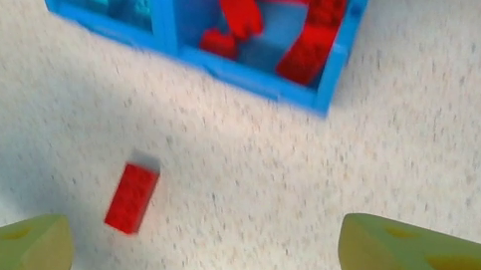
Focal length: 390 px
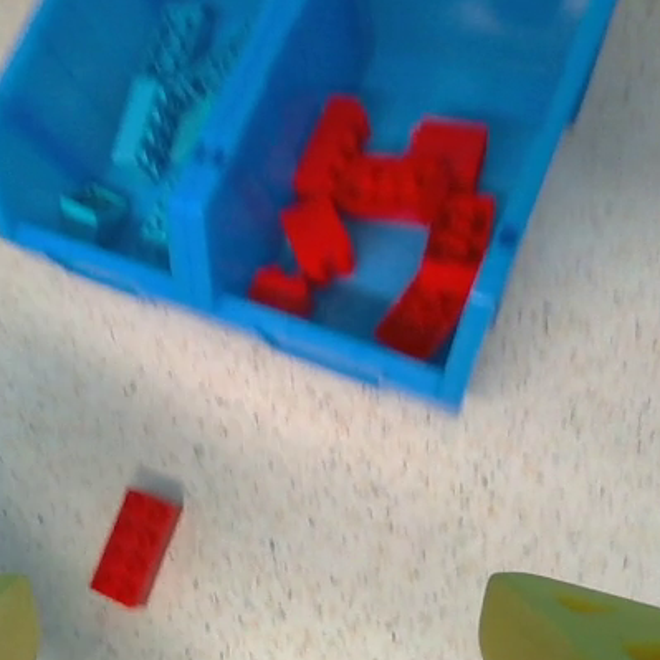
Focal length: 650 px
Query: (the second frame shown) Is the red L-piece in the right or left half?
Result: left
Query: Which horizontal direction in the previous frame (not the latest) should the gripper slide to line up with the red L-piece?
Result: left
